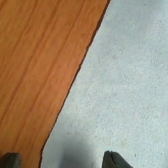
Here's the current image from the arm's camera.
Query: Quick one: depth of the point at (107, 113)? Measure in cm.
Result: 10.9
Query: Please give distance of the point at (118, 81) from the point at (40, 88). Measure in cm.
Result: 3.1
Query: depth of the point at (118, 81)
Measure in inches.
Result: 4.4
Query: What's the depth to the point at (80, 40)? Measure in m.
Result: 0.107
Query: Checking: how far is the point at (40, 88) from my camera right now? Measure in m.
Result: 0.102
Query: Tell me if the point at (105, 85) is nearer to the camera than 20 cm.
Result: yes
